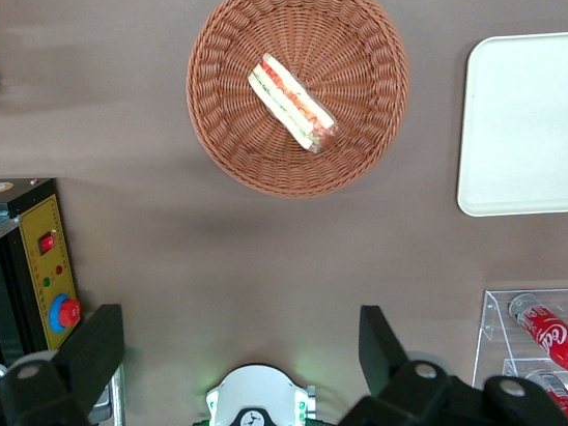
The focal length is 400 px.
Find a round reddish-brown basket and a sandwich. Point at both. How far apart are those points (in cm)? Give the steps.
Round reddish-brown basket: at (221, 125), depth ≈ 57.7 cm
Sandwich: at (293, 103), depth ≈ 49.4 cm
Gap across the image ≈ 10.1 cm
Depth gap = 57.7 - 49.4 = 8.3 cm
Distance = sqrt(gap across the image^2 + depth gap^2) = sqrt(10.1^2 + 8.3^2) = 13.1 cm
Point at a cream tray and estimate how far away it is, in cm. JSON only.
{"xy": [536, 125], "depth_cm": 58.8}
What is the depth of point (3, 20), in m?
0.559
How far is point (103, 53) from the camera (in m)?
0.570
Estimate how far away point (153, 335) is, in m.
0.714
